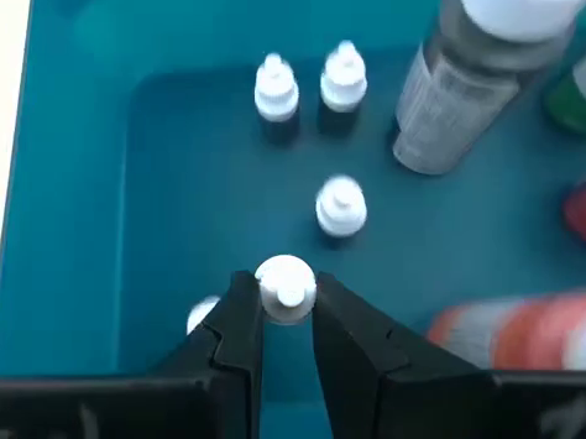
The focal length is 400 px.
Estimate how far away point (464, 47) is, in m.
0.10
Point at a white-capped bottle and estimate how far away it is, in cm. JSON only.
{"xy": [501, 36], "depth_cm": 9.7}
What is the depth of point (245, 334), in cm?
7.0
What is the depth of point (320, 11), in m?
0.17
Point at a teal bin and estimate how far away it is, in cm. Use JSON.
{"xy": [158, 199], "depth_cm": 19.0}
